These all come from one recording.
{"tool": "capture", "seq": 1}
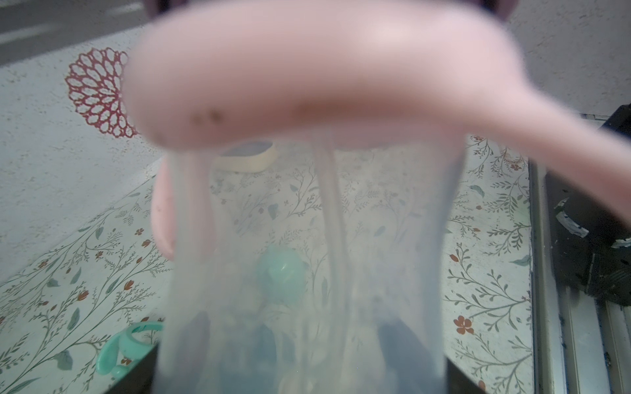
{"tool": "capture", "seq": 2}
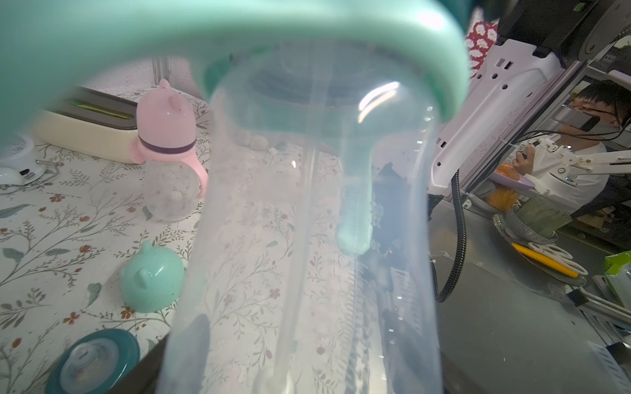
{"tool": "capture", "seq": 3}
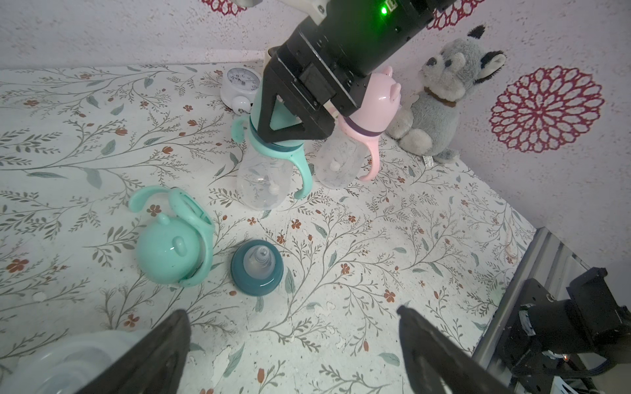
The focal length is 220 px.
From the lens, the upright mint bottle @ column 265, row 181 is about 28.6 centimeters away.
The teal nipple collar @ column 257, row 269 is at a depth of 26.0 centimeters.
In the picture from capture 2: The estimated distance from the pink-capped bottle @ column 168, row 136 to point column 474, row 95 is 38.5 centimeters.
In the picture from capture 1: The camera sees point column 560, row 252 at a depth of 27.1 centimeters.
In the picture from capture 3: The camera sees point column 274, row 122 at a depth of 20.1 centimeters.
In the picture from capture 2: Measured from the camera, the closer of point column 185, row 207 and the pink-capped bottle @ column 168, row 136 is the pink-capped bottle @ column 168, row 136.
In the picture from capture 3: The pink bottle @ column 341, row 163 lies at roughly 36.3 centimeters from the camera.
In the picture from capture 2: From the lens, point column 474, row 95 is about 28.0 centimeters away.
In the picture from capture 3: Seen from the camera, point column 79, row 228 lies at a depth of 25.2 centimeters.
